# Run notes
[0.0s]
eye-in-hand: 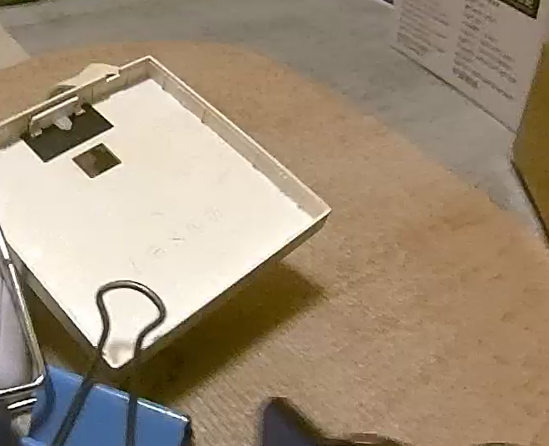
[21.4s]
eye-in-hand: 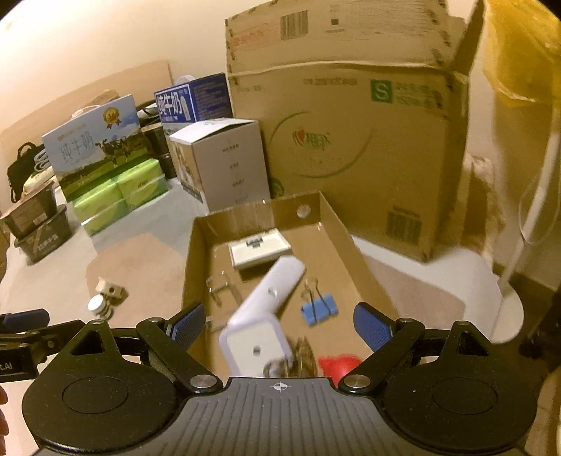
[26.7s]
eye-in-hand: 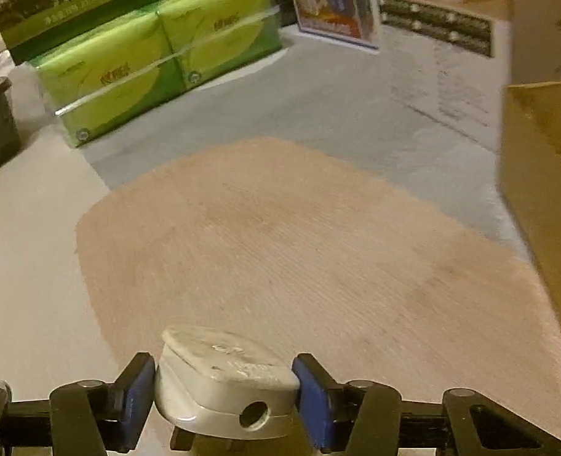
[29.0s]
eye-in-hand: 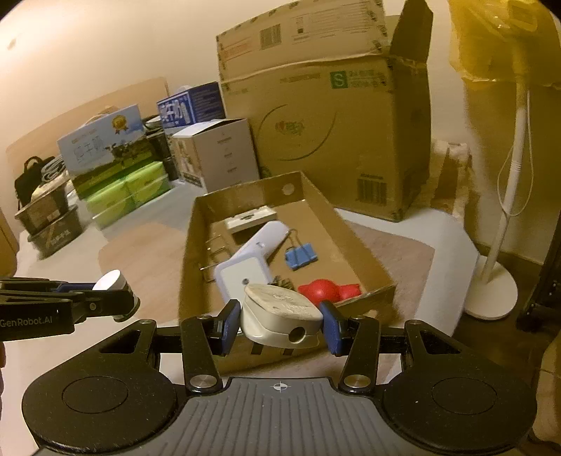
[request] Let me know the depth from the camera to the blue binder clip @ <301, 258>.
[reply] around 37.2 centimeters
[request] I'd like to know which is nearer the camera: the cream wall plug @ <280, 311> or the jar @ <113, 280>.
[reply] the cream wall plug
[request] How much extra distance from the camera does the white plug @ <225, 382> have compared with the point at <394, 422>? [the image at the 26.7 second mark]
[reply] around 3.5 centimeters
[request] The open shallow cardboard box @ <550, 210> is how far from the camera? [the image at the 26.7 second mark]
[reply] around 18.0 centimeters
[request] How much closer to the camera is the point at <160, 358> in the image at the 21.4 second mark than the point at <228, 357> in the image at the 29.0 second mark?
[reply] 16.9 centimeters
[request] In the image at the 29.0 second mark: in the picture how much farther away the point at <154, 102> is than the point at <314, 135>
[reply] around 119.0 centimeters
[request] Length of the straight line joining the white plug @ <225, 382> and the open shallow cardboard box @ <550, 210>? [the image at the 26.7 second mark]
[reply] around 15.8 centimeters
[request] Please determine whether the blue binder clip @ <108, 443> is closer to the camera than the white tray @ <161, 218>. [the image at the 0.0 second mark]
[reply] yes
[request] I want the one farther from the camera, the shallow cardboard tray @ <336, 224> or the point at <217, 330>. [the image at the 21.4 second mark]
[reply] the shallow cardboard tray @ <336, 224>
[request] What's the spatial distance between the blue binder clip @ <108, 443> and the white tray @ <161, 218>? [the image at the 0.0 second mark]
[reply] around 6.6 centimeters
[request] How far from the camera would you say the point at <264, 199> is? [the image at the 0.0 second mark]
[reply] around 18.7 centimeters
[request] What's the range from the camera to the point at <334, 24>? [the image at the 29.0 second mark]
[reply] around 28.8 centimeters
